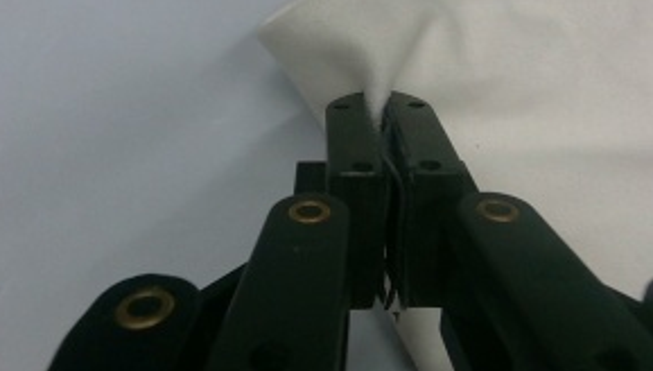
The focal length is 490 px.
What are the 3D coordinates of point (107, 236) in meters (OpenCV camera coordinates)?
(-0.048, 0.011, 0.110)

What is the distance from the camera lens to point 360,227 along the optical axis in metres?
0.09

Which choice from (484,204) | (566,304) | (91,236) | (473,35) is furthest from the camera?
(473,35)

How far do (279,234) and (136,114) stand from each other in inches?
2.42

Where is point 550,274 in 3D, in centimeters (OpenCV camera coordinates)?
(3.0, 1.2, 6.5)

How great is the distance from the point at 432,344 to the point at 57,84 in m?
0.10

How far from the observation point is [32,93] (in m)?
0.12

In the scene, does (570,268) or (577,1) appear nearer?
(570,268)

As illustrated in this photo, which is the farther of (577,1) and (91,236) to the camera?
(577,1)

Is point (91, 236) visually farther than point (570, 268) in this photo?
Yes

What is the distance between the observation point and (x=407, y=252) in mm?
90

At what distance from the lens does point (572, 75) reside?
137mm

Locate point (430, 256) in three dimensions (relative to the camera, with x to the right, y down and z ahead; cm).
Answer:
(1.9, 1.3, 8.9)

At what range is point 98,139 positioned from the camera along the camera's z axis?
0.378 ft

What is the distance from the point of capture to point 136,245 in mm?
109

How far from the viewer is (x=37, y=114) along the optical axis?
11.6 centimetres

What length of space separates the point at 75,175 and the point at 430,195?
0.262 feet

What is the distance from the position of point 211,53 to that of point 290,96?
0.077ft

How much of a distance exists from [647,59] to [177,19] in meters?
0.13

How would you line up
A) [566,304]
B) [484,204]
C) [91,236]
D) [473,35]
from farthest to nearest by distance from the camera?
1. [473,35]
2. [91,236]
3. [484,204]
4. [566,304]

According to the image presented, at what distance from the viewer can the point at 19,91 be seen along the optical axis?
4.62 inches

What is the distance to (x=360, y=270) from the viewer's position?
0.302 feet

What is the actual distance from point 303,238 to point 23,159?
0.256ft
